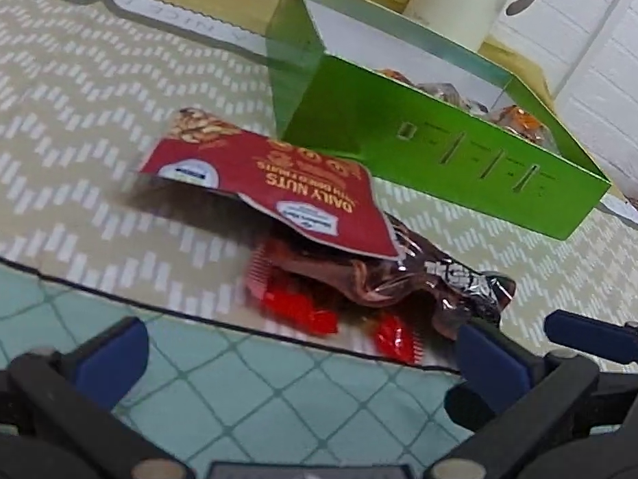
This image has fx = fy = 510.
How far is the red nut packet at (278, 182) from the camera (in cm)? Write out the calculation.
Real size ≈ 12.7 cm
Edges: (158, 142), (386, 219)
Size in pixels = √((386 - 158)² + (219 - 142)²) = 241 px
Distance from the camera = focal length × real size / size in pixels = 510 × 12.7 / 241 = 26.9 cm
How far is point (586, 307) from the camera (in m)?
0.35
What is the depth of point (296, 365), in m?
0.20
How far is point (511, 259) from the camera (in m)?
0.35
